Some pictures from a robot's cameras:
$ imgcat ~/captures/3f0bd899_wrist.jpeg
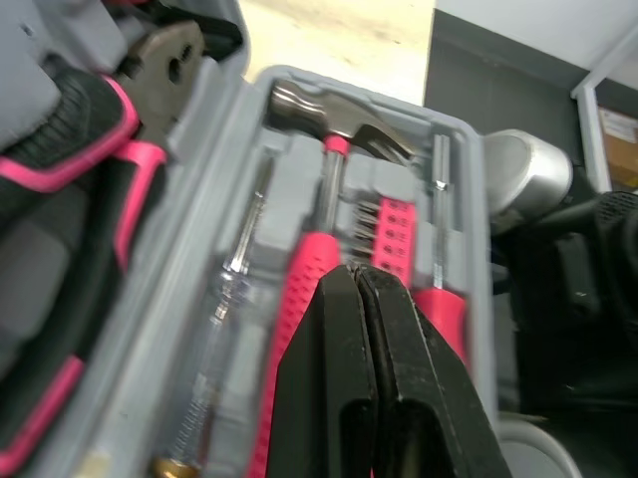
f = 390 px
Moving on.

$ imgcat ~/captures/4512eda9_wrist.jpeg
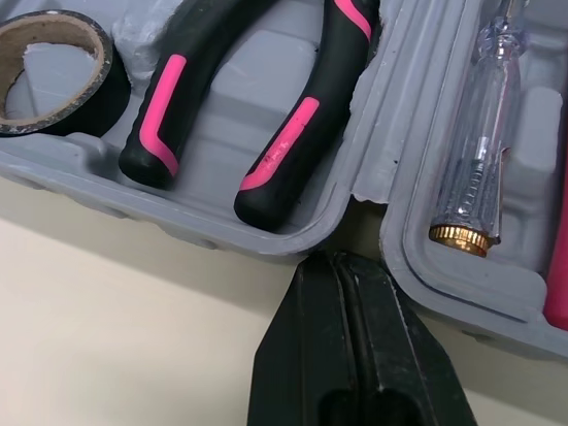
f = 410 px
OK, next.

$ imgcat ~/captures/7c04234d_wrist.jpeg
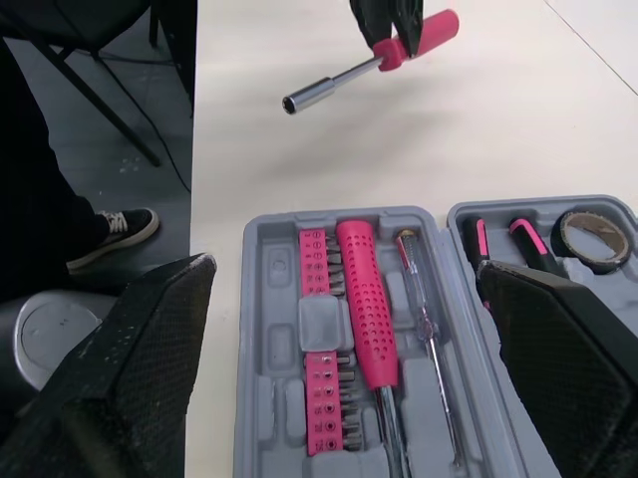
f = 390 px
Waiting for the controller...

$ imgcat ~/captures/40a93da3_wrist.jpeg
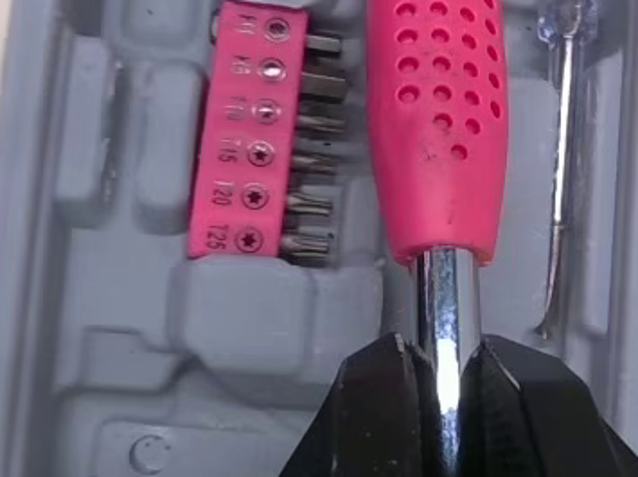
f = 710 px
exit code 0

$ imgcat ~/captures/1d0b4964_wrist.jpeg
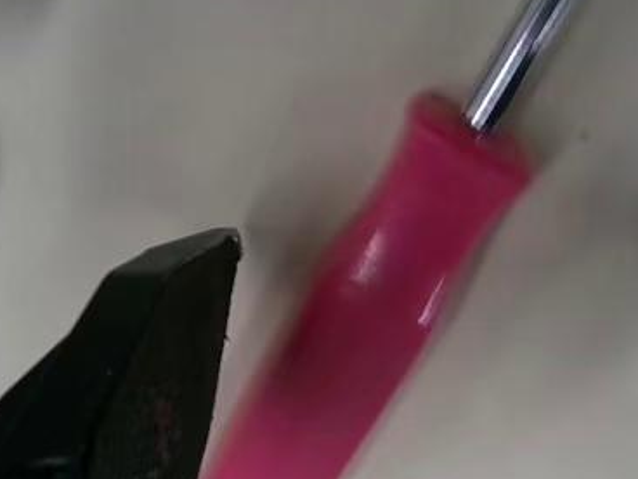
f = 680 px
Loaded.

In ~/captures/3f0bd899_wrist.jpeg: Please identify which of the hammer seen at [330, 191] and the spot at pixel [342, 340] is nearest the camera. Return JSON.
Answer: {"value": "spot at pixel [342, 340]"}
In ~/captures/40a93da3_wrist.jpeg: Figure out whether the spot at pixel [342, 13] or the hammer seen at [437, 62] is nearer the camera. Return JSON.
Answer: {"value": "hammer seen at [437, 62]"}
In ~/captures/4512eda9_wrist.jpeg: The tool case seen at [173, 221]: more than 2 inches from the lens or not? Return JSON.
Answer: {"value": true}
